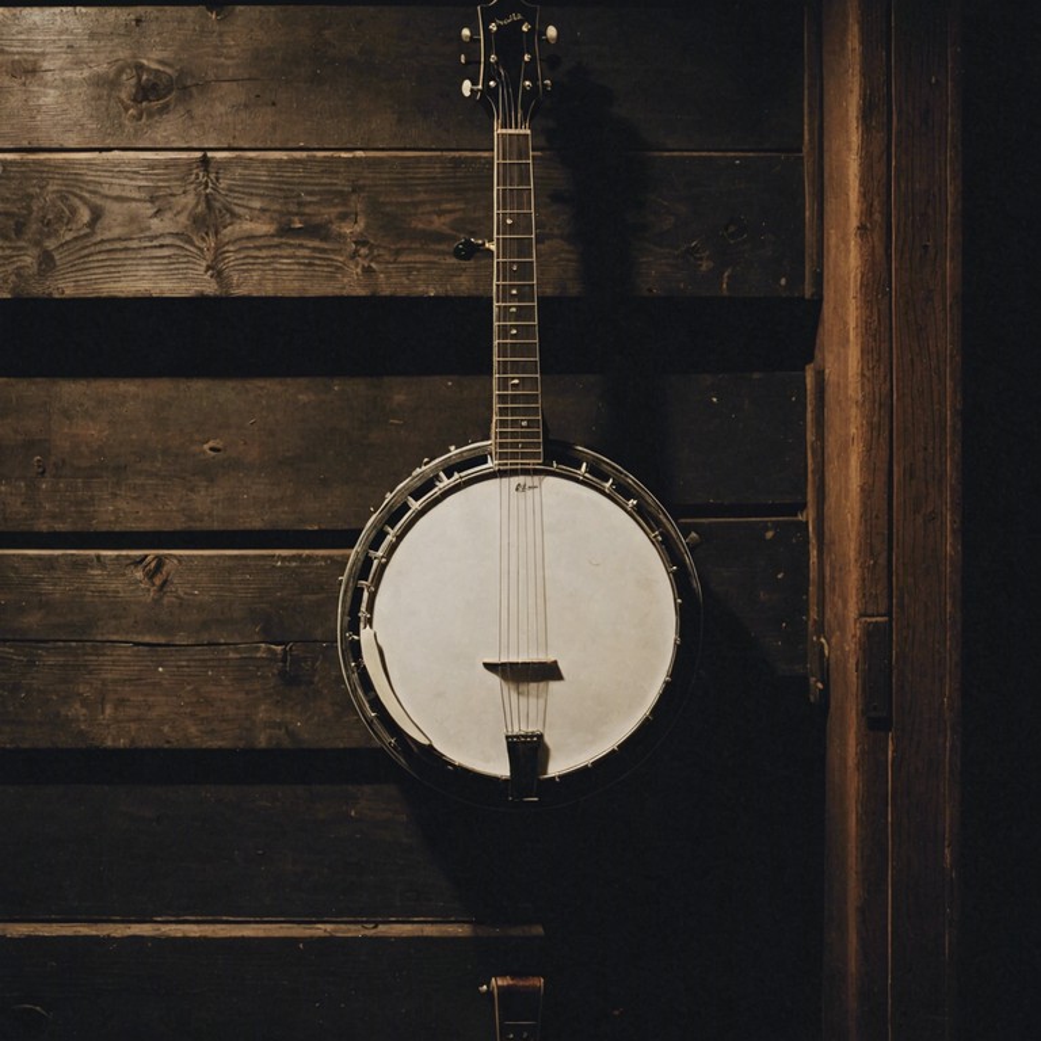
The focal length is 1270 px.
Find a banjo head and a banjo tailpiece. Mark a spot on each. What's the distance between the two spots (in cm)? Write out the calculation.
Banjo head: pixel (518, 625), depth ≈ 118.2 cm
Banjo tailpiece: pixel (523, 765), depth ≈ 116.4 cm
Gap across the image ≈ 12.6 cm
Depth gap = 118.2 - 116.4 = 1.8 cm
Distance = √(gap across the image² + depth gap²) = √(12.6² + 1.8²) = 12.7 cm
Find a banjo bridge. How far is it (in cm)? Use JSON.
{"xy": [525, 670], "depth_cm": 117.8}
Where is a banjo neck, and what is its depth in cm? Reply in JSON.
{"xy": [514, 305], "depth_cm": 119.6}
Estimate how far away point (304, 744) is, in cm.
132.8
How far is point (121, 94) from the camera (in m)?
1.290
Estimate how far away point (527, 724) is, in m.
1.178
